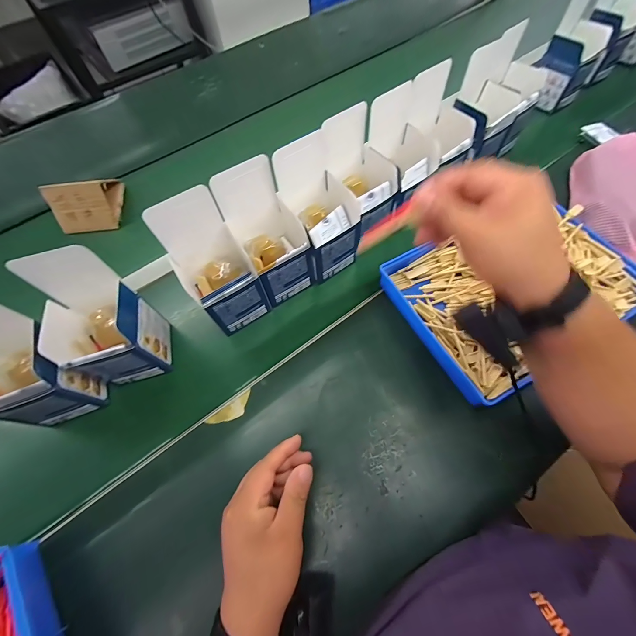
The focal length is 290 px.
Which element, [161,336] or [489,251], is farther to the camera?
[161,336]

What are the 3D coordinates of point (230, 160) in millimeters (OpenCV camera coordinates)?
(-230, -416, 769)

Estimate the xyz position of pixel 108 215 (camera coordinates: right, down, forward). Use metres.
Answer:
(-0.394, -0.194, 0.549)

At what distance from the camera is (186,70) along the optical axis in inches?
30.34

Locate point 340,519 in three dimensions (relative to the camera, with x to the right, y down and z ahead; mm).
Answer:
(26, 231, 334)

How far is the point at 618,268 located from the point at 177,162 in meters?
0.86

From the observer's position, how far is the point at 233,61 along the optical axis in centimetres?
79.0

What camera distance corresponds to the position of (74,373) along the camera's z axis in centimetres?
36.7

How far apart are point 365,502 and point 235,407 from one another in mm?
201

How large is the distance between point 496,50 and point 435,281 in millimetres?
399

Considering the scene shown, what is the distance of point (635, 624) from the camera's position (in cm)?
17.0

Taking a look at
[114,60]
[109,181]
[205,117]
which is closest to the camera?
[109,181]

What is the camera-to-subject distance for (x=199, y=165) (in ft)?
2.37

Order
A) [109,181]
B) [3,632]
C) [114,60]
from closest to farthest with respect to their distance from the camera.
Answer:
[3,632] < [109,181] < [114,60]

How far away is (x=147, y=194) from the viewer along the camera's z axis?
642 millimetres

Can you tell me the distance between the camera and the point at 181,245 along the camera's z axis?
382 millimetres

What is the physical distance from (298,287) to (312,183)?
155mm

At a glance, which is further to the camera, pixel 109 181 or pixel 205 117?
pixel 205 117

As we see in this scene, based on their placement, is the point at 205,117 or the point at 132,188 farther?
the point at 205,117

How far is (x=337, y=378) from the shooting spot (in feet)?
1.30

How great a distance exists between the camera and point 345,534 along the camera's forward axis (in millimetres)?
327

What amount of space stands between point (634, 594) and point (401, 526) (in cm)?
18.9

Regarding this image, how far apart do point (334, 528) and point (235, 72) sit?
3.332ft
